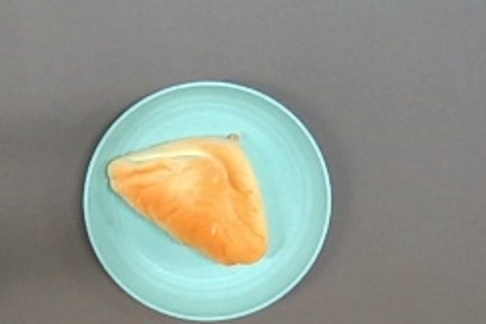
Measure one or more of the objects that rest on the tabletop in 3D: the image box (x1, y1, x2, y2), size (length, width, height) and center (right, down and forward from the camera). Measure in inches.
light green plate: [84, 82, 331, 320], [7.8, 7.7, 0.6], [-1.2, 1.4, 24.9] in

